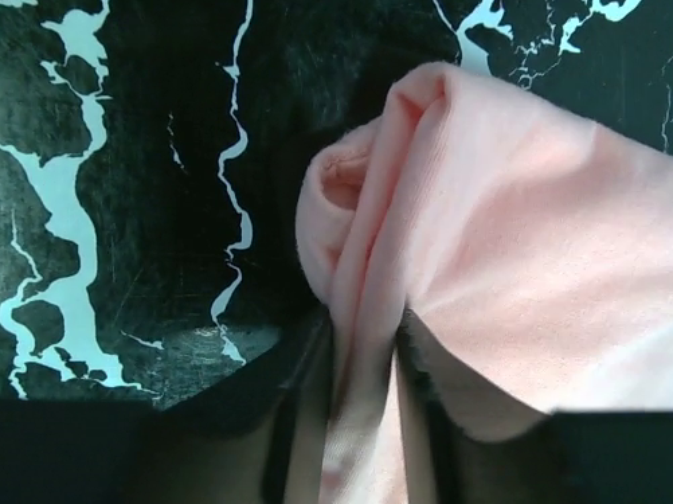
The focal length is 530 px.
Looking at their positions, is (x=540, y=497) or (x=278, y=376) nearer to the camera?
(x=540, y=497)

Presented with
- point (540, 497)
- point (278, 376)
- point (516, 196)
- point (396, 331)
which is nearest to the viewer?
point (540, 497)

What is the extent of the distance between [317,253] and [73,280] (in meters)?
0.057

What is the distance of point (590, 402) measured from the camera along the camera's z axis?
190 mm

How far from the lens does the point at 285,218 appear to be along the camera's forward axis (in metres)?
0.135

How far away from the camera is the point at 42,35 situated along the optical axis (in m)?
0.101

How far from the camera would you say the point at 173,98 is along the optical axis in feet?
0.372

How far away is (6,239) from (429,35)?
0.106 meters

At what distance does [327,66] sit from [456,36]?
1.34 inches

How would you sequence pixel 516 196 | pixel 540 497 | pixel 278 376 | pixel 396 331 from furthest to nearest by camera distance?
1. pixel 516 196
2. pixel 396 331
3. pixel 278 376
4. pixel 540 497

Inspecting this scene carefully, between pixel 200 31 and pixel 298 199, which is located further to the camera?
pixel 298 199

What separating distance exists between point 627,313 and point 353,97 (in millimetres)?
126

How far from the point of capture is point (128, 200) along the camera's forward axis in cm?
12.0

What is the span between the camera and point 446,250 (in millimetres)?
143

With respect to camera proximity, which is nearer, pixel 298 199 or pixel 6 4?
pixel 6 4

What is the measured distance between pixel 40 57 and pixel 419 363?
0.092 metres

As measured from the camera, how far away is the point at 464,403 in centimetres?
7.5

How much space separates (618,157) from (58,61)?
0.486 ft

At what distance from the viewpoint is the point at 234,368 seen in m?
0.151

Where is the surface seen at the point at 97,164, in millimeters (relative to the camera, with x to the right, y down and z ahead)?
(-51, -19, 114)

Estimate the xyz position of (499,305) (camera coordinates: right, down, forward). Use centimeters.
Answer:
(5.0, 1.7, 16.0)

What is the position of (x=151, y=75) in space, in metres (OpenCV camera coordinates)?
(-0.038, -0.036, 0.110)

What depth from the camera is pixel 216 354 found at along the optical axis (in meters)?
0.146
